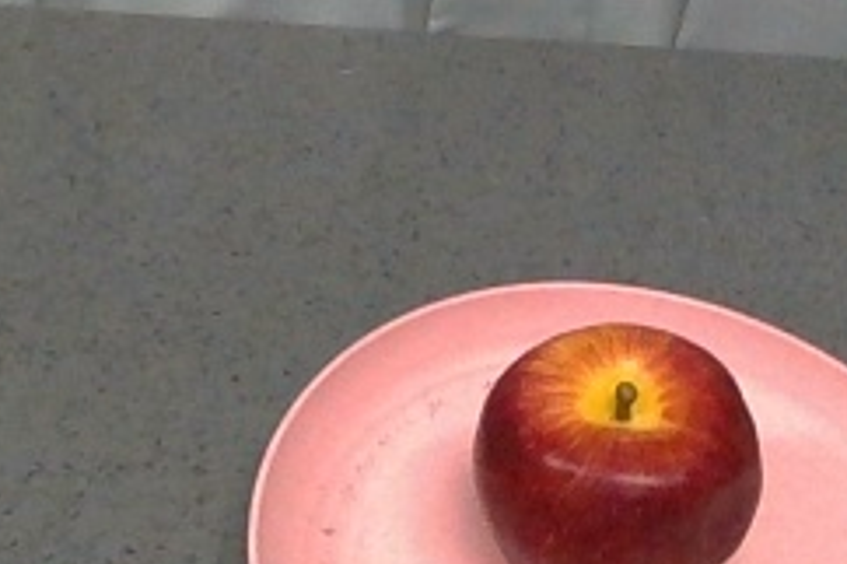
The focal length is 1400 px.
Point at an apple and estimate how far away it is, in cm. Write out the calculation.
Pixel: (621, 460)
Edge pixels: (494, 531), (744, 405)
Span in pixels = sqrt((744 - 494)**2 + (531 - 405)**2) = 280 px
True span ~ 7.7 cm
Depth = focal length * true span / span in pixels = 1400 * 7.7 / 280 = 38.5 cm
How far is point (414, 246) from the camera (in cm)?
56.2
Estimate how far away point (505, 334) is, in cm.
48.6
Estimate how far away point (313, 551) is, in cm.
41.3
